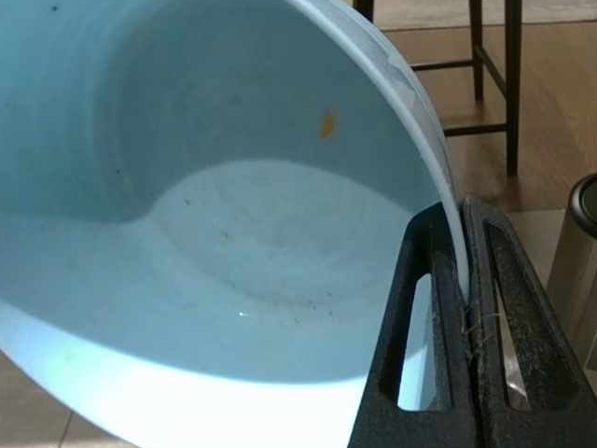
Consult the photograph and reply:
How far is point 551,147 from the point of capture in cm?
157.8

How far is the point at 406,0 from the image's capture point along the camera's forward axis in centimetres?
237.0

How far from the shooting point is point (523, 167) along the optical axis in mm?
1526

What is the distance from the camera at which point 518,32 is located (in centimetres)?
128.8

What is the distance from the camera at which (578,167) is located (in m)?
1.496

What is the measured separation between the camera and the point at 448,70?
196.1 cm

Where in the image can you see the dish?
[165, 186]

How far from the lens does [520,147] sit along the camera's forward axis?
5.218ft

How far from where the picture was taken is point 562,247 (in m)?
0.990
